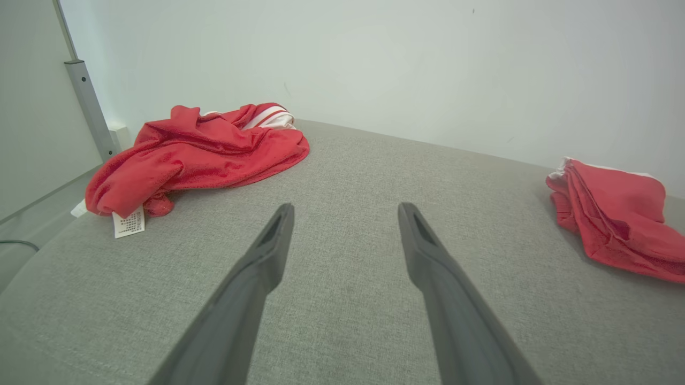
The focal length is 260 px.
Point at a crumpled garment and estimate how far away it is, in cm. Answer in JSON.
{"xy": [198, 155], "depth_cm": 28.0}
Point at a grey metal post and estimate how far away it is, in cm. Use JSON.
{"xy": [88, 102], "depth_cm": 70.4}
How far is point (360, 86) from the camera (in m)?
0.655
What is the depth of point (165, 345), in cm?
18.4
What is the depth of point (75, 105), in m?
0.681
